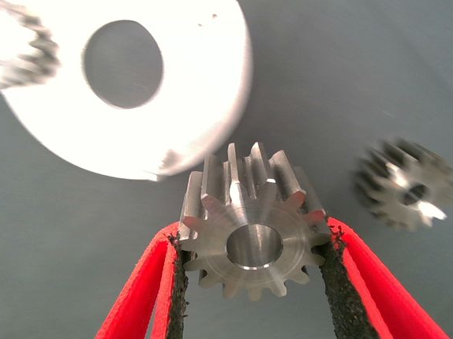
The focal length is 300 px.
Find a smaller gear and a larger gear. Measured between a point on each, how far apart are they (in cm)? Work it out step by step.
Smaller gear: pixel (405, 183), depth ≈ 17.3 cm
Larger gear: pixel (248, 232), depth ≈ 8.6 cm
Offset across the image ≈ 9.7 cm
Depth offset = 17.3 − 8.6 = 8.7 cm
Straight-line distance = √(offset across the image² + depth offset²) = √(9.7² + 8.7²) = 13.0 cm
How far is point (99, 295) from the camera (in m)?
0.230
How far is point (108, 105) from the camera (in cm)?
17.5
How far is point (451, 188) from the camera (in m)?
0.178
